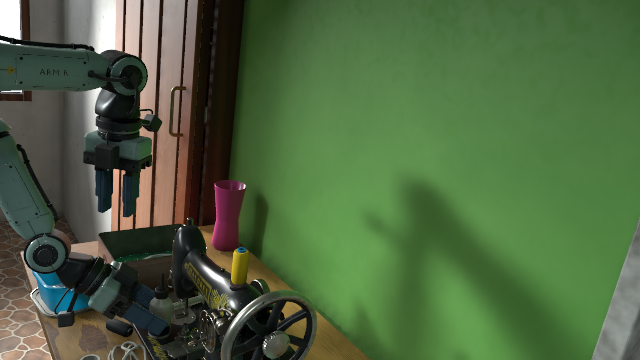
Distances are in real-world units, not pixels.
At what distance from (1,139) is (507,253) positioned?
0.80 m

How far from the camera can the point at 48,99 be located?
9.745 ft

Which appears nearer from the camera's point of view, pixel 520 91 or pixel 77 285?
pixel 520 91

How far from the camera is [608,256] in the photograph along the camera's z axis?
2.155ft

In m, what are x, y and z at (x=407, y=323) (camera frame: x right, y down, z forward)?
(0.158, 0.259, 0.954)

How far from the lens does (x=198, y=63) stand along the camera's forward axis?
1.38 m

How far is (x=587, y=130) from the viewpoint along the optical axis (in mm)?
668

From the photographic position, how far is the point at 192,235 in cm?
96.7

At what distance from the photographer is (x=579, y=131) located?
676mm

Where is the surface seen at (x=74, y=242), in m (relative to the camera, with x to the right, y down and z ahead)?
(-1.352, 0.344, 2.910)

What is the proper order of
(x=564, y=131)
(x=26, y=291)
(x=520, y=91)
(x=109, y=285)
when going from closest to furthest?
(x=564, y=131), (x=520, y=91), (x=109, y=285), (x=26, y=291)

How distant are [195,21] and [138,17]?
482 mm

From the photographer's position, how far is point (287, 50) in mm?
1218

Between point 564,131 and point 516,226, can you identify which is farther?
point 516,226

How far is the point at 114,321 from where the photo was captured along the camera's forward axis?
0.97m

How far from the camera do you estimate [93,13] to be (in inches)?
92.33

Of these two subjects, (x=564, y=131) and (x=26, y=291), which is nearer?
(x=564, y=131)

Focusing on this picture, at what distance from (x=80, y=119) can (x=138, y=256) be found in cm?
174.8

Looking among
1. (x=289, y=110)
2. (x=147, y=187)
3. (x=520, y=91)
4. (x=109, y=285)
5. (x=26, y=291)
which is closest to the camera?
(x=520, y=91)

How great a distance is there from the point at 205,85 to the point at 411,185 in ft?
2.37

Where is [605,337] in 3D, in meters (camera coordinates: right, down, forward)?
(0.358, 0.197, 0.662)

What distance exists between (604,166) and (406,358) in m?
0.50

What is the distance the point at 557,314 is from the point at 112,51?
754mm
